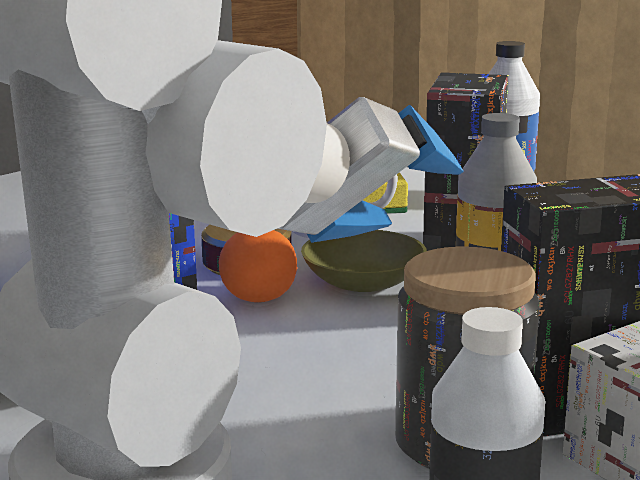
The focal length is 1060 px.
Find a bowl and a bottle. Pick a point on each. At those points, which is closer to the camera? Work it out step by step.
Bowl: at (362, 258), depth ≈ 99.8 cm
Bottle: at (487, 405), depth ≈ 52.4 cm
Depths: 52.4 < 99.8
Answer: bottle
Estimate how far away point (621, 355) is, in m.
0.643
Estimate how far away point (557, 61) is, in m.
3.954
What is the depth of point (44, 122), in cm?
52.8
